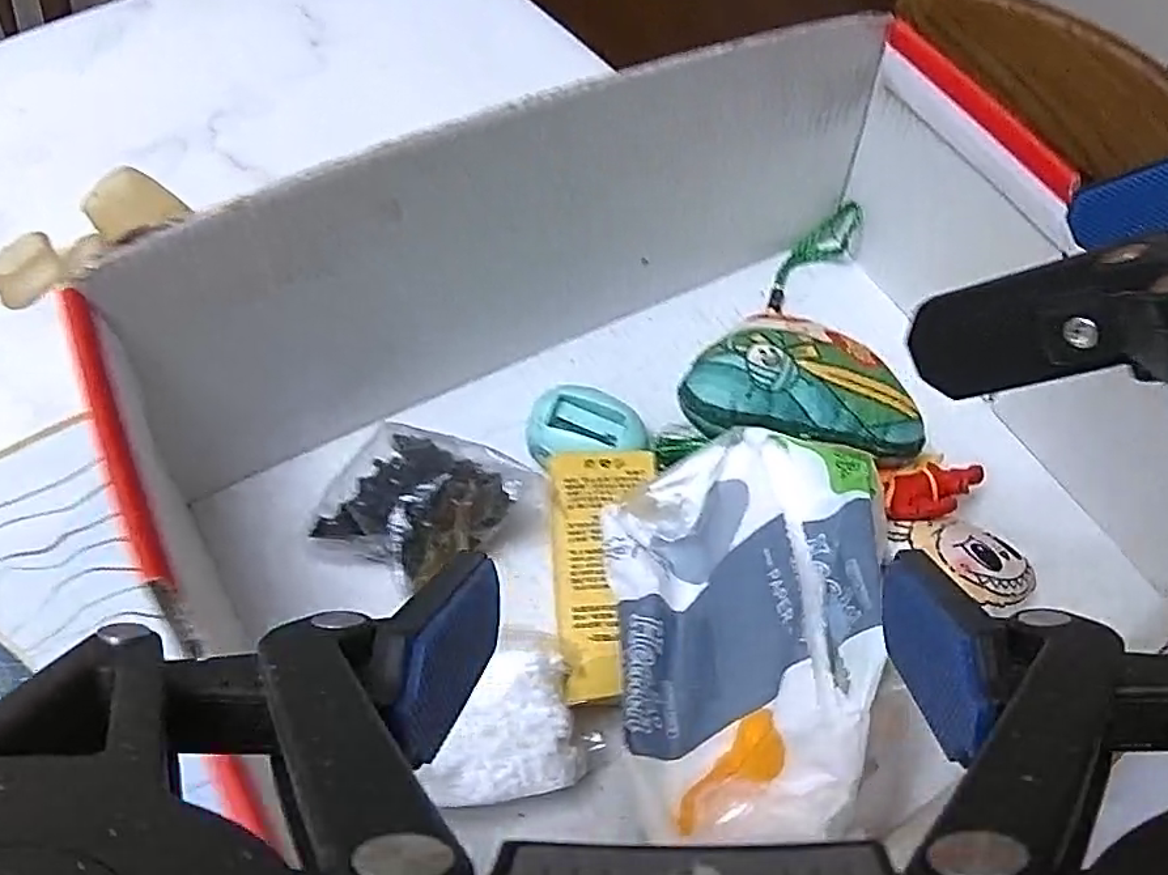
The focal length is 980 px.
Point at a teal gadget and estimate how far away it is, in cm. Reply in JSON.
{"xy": [580, 421], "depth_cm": 31.3}
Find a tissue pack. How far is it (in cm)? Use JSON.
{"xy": [743, 617], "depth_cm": 22.4}
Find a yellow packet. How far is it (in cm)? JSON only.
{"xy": [593, 552], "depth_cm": 26.7}
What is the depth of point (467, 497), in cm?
27.0
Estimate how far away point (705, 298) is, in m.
0.372
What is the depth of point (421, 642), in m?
0.103
